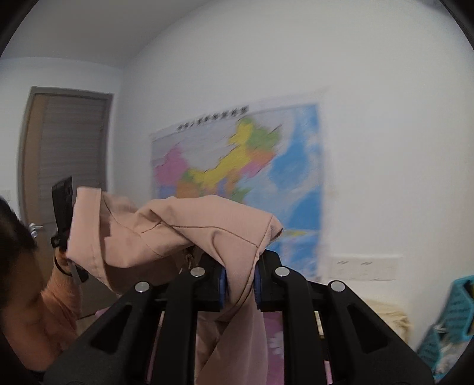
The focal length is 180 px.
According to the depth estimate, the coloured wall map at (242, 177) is 646 millimeters from the camera.
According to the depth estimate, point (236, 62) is 625 millimeters from the camera.
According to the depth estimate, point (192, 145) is 741 millimeters from the camera.
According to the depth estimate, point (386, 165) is 443 millimeters from the camera.
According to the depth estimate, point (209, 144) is 701 millimeters from the camera.
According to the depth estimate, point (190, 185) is 759 millimeters from the camera.
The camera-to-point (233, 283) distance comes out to 85 millimeters.
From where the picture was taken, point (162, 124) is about 835 millimeters away.
